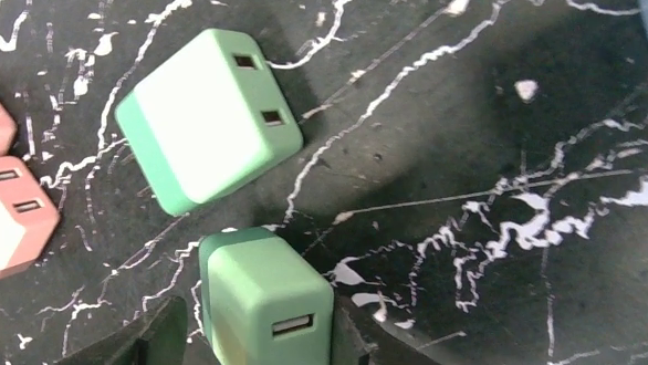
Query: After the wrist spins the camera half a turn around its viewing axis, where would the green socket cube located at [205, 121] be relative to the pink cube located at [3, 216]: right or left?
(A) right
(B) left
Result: (B) left
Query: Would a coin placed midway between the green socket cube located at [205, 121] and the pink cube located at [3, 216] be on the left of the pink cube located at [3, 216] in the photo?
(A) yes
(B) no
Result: (B) no
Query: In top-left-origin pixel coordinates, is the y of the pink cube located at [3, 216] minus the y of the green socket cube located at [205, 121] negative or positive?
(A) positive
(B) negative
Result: (A) positive
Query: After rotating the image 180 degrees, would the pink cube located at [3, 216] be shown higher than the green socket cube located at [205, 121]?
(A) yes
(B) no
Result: (A) yes
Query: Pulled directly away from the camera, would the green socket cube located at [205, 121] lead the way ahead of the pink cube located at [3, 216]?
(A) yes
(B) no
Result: (B) no
